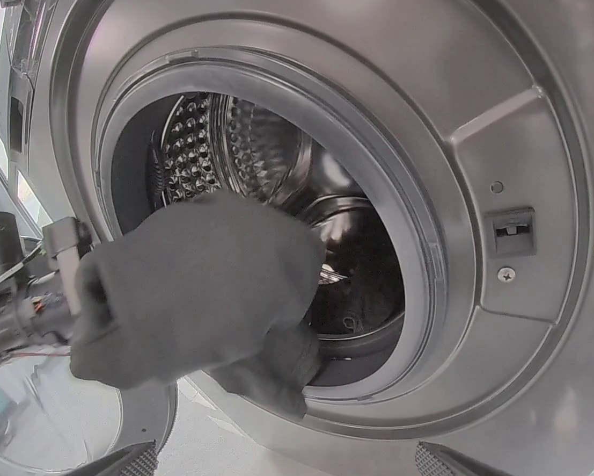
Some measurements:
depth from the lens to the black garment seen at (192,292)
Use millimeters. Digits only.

135

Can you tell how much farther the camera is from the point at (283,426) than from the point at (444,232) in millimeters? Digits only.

248

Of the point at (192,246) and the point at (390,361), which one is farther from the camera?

point at (390,361)

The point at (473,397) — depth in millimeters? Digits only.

164

